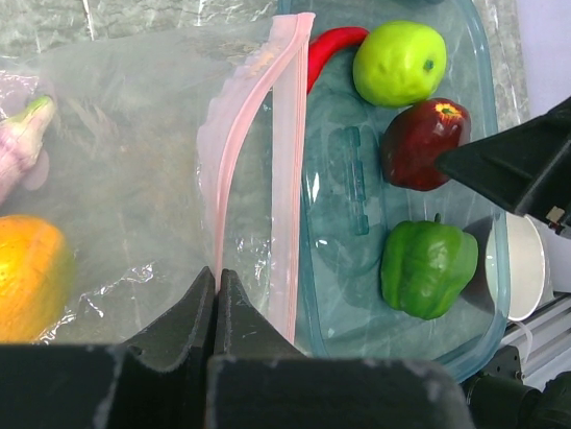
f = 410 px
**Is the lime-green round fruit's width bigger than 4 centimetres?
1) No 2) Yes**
2

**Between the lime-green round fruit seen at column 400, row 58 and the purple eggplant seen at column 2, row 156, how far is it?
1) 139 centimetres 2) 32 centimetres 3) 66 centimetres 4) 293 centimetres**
2

